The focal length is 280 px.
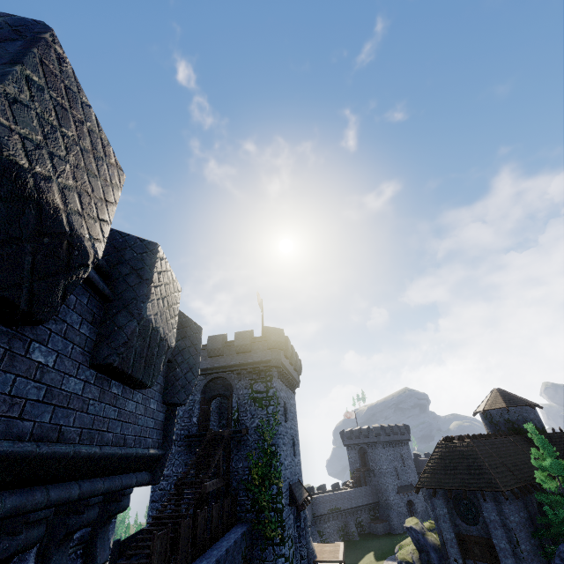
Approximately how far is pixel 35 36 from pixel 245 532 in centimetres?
2228

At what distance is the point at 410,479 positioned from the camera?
57938 millimetres

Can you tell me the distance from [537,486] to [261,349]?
79.6ft

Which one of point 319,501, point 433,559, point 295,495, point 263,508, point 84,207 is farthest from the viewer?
point 319,501

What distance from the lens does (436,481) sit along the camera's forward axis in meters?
23.7

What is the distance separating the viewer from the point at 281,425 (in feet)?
72.6

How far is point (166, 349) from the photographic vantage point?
175 inches

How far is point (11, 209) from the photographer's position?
177cm

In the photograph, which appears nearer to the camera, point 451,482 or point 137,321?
point 137,321

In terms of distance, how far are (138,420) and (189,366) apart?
1.82m

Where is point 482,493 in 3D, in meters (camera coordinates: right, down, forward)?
(14.75, 15.53, 20.75)

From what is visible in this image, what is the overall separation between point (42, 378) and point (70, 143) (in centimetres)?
205

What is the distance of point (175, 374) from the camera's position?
595cm

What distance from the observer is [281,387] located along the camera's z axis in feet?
80.5

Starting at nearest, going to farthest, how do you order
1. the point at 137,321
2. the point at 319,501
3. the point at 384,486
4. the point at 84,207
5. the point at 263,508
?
the point at 84,207 → the point at 137,321 → the point at 263,508 → the point at 319,501 → the point at 384,486

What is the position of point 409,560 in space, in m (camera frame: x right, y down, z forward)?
(10.75, 23.48, 23.81)

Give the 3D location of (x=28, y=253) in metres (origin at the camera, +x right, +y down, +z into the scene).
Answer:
(-1.75, -0.20, 1.95)

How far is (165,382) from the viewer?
5.72 metres

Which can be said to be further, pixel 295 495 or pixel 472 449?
pixel 472 449

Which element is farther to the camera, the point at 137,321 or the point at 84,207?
the point at 137,321

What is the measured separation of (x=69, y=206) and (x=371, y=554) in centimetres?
5842

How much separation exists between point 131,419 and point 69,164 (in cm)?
366

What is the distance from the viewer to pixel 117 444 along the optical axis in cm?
380
